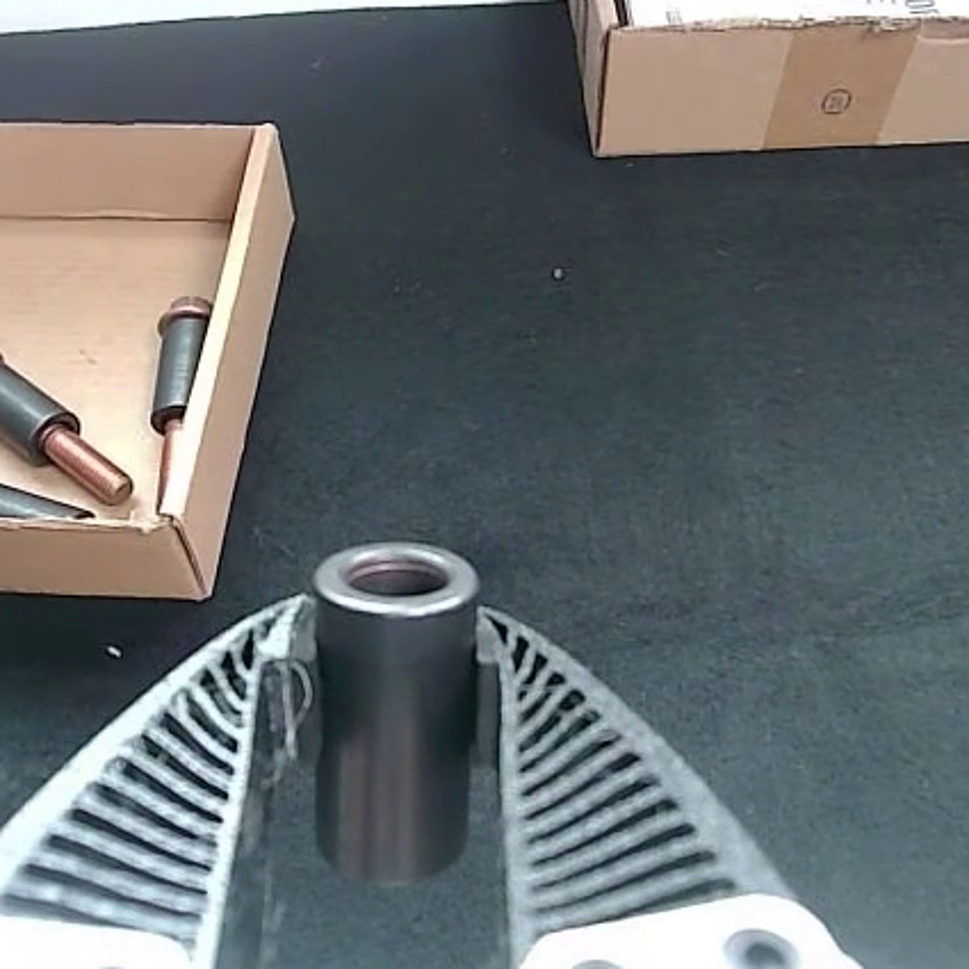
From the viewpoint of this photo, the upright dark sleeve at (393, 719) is 12.0cm away.
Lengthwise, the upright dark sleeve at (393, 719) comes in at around 4.1cm.
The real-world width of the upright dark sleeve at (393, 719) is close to 1.9cm.
